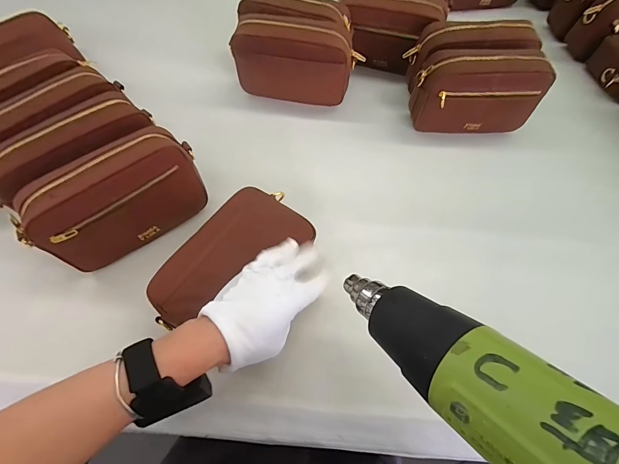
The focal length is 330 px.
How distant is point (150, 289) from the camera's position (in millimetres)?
355

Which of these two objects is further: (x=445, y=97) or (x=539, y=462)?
(x=445, y=97)

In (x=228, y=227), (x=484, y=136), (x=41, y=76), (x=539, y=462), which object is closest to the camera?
(x=539, y=462)

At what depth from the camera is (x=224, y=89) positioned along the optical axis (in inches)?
23.01

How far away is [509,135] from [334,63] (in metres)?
0.324

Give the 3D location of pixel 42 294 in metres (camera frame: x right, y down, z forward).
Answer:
(-0.368, 0.086, 0.450)

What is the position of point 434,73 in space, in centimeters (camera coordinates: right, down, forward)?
(18.2, -23.1, 47.5)

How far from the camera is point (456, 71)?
463 millimetres

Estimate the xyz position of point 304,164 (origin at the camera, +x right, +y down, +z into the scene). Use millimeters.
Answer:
(-8, -109, 524)

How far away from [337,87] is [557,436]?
51.6cm

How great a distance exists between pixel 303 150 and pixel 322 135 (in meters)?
0.049

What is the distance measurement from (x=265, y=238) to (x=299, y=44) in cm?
31.4

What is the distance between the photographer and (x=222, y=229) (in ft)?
1.269

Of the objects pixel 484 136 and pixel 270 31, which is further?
pixel 484 136

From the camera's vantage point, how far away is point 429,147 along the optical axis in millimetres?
570

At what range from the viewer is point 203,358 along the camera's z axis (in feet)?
0.960

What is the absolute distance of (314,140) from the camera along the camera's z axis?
54.9 centimetres

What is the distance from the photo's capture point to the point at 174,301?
1.160 ft

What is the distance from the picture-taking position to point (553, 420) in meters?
0.165

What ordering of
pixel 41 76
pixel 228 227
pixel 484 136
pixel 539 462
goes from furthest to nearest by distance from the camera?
pixel 484 136, pixel 41 76, pixel 228 227, pixel 539 462

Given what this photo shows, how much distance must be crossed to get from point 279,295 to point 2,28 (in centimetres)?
56.5

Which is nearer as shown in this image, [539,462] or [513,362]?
[539,462]

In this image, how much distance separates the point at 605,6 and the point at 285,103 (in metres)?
0.582
